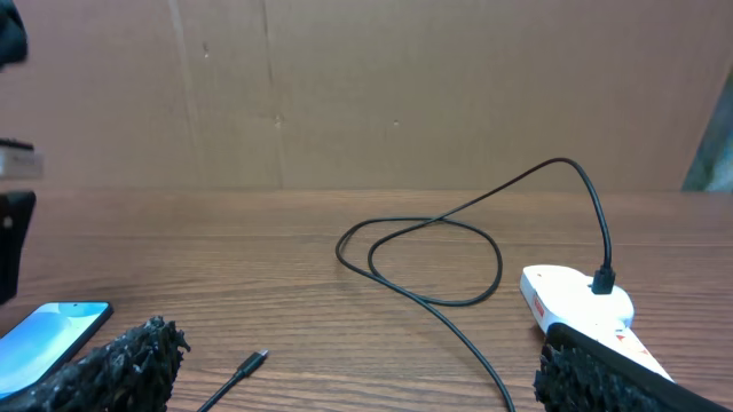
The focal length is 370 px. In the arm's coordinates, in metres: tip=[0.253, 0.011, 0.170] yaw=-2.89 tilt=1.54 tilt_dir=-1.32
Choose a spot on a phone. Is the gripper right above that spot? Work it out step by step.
Phone: at (41, 343)
Where the gripper would land: below the picture
Gap right in the picture ≈ -0.287 m
Gap up in the picture ≈ 0.165 m
Picture right, in the arm's axes = (cos(yaw), sin(yaw)) = (cos(-2.89), sin(-2.89)) = (-0.969, -0.249)
Picture up, in the arm's axes = (-sin(yaw), cos(yaw)) = (0.249, -0.969)
Move = gap right × picture right + gap up × picture up = -0.287 × (-0.969, -0.249) + 0.165 × (0.249, -0.969) = (0.319, -0.088) m
Target = tip + move = (0.253, 0.011) + (0.319, -0.088) = (0.572, -0.077) m
Distance to move = √(0.319² + (-0.088)²) = 0.331 m
Lined up (within 0.02 m)? 0.331 ≥ 0.02, so no
